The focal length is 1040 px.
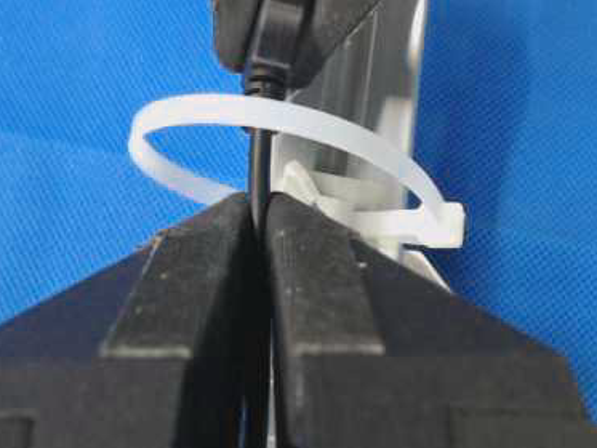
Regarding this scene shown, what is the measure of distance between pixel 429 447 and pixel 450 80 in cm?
18.4

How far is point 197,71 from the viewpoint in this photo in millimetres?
242

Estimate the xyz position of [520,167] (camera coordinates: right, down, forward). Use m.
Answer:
(0.050, -0.013, 0.237)

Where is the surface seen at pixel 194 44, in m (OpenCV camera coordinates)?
(-0.025, -0.043, 0.244)

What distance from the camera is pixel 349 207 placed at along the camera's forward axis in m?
0.194

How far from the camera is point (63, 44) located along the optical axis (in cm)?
24.2

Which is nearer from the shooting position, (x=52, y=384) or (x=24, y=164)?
(x=52, y=384)

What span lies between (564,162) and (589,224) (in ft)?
0.051

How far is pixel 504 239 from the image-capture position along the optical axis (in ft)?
0.757

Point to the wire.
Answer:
(263, 154)

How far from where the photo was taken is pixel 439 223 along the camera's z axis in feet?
0.613

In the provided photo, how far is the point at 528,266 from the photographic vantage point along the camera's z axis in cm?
22.9

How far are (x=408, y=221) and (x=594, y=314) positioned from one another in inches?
2.34

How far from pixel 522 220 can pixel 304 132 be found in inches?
3.74

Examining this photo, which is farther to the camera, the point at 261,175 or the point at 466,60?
the point at 466,60

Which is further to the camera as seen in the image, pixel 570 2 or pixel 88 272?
pixel 570 2

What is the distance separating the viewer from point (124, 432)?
2.68 inches

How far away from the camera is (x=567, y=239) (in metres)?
0.232
